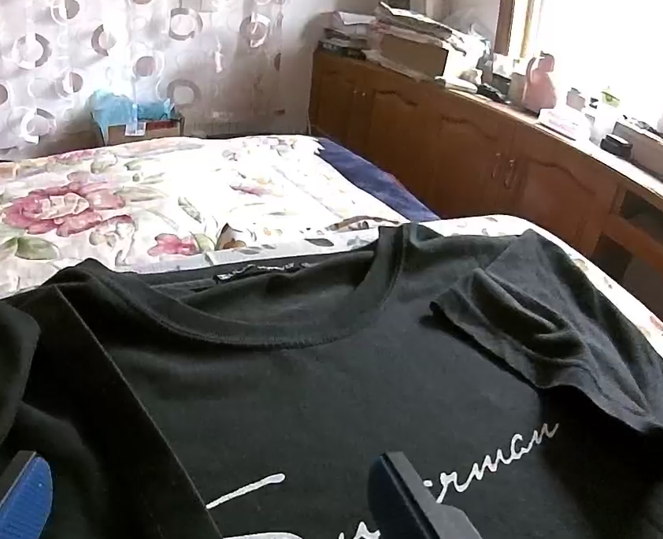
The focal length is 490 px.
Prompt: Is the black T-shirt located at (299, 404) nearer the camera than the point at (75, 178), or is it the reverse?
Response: The black T-shirt located at (299, 404) is the nearer one.

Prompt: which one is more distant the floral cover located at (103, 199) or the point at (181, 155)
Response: Farther: the point at (181, 155)

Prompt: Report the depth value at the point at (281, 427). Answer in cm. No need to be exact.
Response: Close to 19 centimetres.

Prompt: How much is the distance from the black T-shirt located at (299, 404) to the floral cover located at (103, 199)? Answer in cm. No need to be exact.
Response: Around 85 centimetres.

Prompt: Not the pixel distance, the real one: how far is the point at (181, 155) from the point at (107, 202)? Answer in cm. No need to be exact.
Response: Straight line: 33 centimetres.

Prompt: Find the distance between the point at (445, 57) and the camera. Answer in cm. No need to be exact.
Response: Roughly 157 centimetres from the viewpoint.

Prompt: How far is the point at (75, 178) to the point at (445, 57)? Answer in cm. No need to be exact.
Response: approx 127 centimetres

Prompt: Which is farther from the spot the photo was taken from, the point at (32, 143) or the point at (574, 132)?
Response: The point at (32, 143) lies farther out.

